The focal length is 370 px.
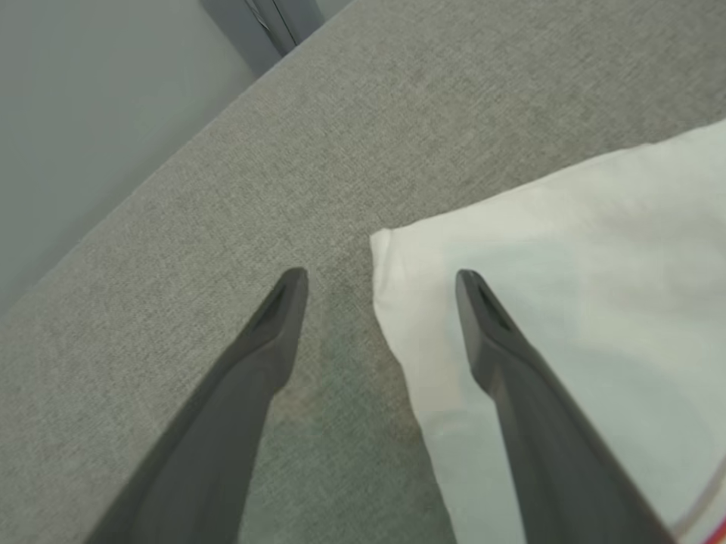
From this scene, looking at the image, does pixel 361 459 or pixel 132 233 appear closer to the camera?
pixel 361 459

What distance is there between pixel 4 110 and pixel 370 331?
439mm

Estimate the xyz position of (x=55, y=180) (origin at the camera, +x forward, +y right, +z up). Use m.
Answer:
(0.422, -0.357, 0.106)

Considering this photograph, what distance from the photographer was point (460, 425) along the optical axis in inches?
4.38

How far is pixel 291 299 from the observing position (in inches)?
3.65

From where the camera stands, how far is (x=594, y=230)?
0.370ft

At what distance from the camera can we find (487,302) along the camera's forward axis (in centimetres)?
9.3

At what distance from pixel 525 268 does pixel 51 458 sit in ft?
0.623

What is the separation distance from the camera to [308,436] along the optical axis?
0.396 feet

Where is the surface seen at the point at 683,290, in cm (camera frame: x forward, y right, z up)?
(10.2, 9.2, -0.5)

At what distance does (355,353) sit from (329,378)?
0.012m

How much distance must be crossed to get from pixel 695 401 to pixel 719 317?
24 millimetres

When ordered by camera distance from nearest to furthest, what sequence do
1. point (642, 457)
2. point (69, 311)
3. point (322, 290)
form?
point (642, 457) < point (322, 290) < point (69, 311)

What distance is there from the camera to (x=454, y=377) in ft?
0.374

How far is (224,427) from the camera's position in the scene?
0.222ft

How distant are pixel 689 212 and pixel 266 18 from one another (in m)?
0.470

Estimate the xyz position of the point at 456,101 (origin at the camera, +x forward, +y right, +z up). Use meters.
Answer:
(0.138, 0.036, 0.065)

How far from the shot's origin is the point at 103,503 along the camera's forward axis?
0.133 metres

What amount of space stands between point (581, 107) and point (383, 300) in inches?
3.80

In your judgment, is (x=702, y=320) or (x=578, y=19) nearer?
(x=702, y=320)

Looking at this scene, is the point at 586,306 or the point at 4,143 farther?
the point at 4,143

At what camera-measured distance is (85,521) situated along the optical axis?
0.436 feet

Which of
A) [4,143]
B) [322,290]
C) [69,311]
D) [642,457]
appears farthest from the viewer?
[4,143]
